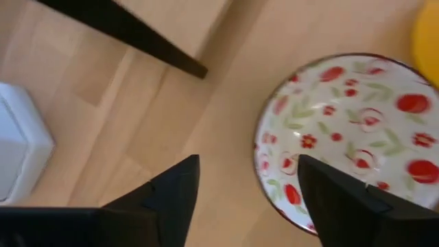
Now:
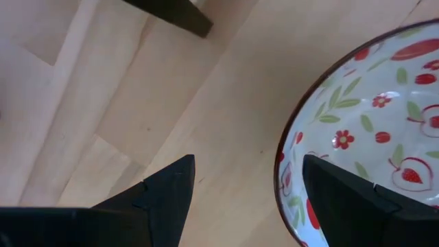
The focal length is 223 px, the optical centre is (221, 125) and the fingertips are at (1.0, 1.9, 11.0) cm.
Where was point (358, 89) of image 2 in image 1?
[311, 104]
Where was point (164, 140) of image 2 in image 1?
[176, 157]
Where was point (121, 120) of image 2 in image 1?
[145, 143]
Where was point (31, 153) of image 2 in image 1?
[76, 173]
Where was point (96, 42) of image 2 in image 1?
[128, 90]
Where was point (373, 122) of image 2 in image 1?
[327, 126]
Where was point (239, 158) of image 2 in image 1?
[233, 164]
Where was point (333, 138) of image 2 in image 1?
[300, 140]
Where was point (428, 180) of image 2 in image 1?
[372, 164]
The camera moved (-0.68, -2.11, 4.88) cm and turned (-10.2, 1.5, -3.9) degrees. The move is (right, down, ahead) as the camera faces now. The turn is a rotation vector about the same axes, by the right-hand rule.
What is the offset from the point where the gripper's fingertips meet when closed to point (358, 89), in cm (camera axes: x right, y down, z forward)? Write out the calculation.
In image 1: (311, 104)
Lens distortion: small
With the camera's turn undone = (311, 104) rotated by (10.2, -1.5, 3.9) degrees = (310, 70)
Disparity in x = 310 - 358 = -48 px
Pixels from centre = 310 - 221 = 89 px
Depth = (focal length · move right - pixels from centre · move ahead) / disparity = (223 · (-0.68) - 89 · 4.88) / (-48) = (-151.64 - 434.32) / (-48) = -585.96 / (-48) = 12.2 cm
Right of the camera = (x - centre x) · depth / focal length = (358 - 221) · 12.2 / 223 = 7.5 cm
Down from the camera = (y - centre y) · depth / focal length = (89 - 125) · 12.2 / 223 = -2.0 cm
Offset = (right, down, depth) - fingertips = (7.5, -2.0, 12.2) - (1.0, 1.9, 11.0) = (6.5, -3.9, 1.2) cm
Between the fingers? no
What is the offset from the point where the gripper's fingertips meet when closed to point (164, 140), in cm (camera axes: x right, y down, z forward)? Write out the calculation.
In image 1: (176, 157)
Lens distortion: small
With the camera's turn undone = (176, 157) rotated by (10.2, -1.5, 3.9) degrees = (170, 114)
Disparity in y = 114 - 140 = -26 px
Pixels from centre = 114 - 125 = -11 px
Depth = (focal length · move down - pixels from centre · move ahead) / disparity = (223 · (-2.11) - (-11) · 4.88) / (-26) = (-470.53 - (-53.68)) / (-26) = -416.85 / (-26) = 16.0 cm
Right of the camera = (x - centre x) · depth / focal length = (164 - 221) · 16.0 / 223 = -4.1 cm
Down from the camera = (y - centre y) · depth / focal length = (140 - 125) · 16.0 / 223 = 1.1 cm
Offset = (right, down, depth) - fingertips = (-4.1, 1.1, 16.0) - (1.0, 1.9, 11.0) = (-5.1, -0.8, 5.0) cm
Between the fingers? no
